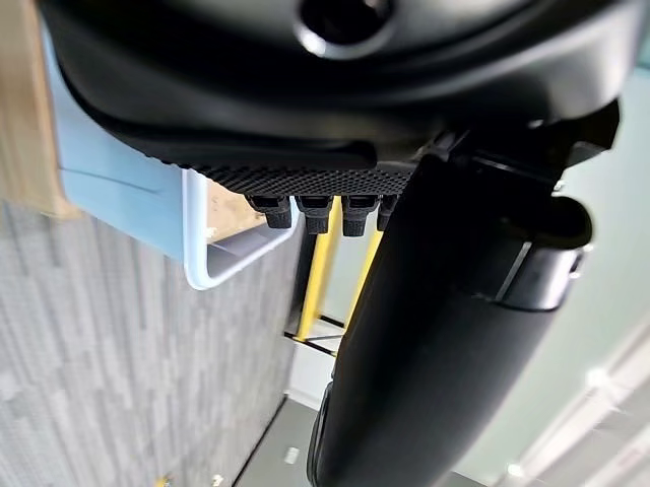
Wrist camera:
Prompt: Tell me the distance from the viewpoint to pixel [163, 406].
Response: 130.1 cm

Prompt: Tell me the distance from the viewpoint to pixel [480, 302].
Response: 5.2 cm

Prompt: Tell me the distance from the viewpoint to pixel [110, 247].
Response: 83.6 cm

